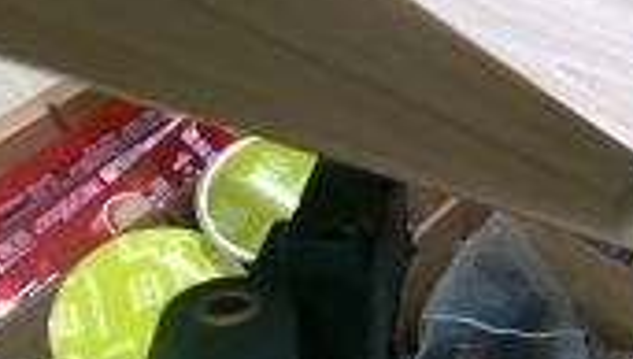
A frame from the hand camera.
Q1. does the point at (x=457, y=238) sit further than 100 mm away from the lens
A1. Yes.

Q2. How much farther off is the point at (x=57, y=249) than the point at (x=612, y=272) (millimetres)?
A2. 44

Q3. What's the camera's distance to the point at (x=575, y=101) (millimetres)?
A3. 351

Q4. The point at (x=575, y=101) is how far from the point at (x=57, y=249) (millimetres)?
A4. 221

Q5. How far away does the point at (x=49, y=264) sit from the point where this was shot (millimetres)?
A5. 252

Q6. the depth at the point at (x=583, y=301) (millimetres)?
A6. 229

